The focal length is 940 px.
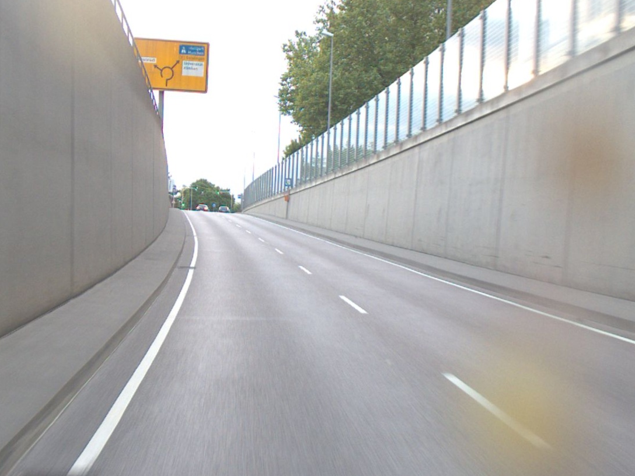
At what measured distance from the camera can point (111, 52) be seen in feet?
61.0

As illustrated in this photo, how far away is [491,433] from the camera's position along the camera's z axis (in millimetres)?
7180

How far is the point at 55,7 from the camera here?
12.3 m

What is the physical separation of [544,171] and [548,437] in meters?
15.6

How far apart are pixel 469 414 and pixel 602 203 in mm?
11735

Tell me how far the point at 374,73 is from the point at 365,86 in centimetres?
126

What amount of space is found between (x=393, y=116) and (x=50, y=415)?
115 feet

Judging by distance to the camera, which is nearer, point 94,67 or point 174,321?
point 174,321

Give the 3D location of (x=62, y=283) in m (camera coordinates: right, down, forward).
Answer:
(-3.58, 0.62, 13.14)

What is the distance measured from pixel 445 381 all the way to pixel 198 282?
502 inches

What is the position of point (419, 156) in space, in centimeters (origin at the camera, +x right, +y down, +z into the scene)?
(379, -292, 3533)

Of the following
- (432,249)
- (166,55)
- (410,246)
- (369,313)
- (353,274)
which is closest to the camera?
(369,313)

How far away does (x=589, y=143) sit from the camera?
764 inches

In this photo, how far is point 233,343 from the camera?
38.5 ft

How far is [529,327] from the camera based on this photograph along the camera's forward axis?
48.0 feet

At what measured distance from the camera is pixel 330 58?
72.1 metres

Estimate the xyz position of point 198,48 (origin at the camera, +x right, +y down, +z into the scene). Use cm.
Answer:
(-553, -843, 4363)

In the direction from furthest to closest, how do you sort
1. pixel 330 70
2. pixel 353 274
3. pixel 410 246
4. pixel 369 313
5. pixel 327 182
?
pixel 330 70 > pixel 327 182 > pixel 410 246 > pixel 353 274 > pixel 369 313

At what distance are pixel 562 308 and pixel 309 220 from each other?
48063mm

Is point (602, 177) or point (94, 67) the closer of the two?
point (94, 67)

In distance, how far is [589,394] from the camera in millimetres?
8993

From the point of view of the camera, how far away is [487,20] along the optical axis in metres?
28.2

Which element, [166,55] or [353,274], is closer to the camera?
[353,274]
